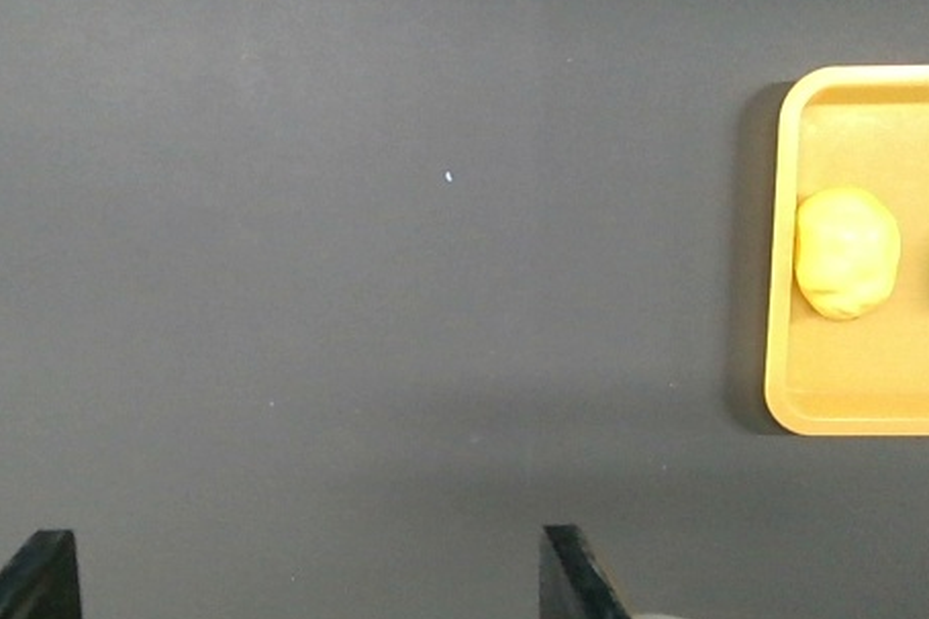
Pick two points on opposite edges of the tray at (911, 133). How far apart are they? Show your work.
Real size ≈ 26.1 cm
Opposite edges: (887, 68), (887, 434)
Size in the image = 434 − 68 = 366 px
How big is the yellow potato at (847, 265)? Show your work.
Real size ≈ 9.2 cm
Opposite edges: (847, 186), (847, 319)
Size in the image = 319 − 186 = 133 px
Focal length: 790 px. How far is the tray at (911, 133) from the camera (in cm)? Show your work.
Depth = focal length × real size / size in the image = 790 × 26.1 / 366 = 56.3 cm
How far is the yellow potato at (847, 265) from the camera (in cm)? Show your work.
Depth = focal length × real size / size in the image = 790 × 9.2 / 133 = 54.6 cm
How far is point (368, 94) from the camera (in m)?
0.582
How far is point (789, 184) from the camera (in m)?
0.554
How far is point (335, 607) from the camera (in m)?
0.634
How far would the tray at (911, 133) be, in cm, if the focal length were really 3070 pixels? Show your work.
Depth = focal length × real size / size in the image = 3070 × 26.1 / 366 = 218.9 cm
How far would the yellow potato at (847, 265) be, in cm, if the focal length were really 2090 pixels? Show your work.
Depth = focal length × real size / size in the image = 2090 × 9.2 / 133 = 144.6 cm
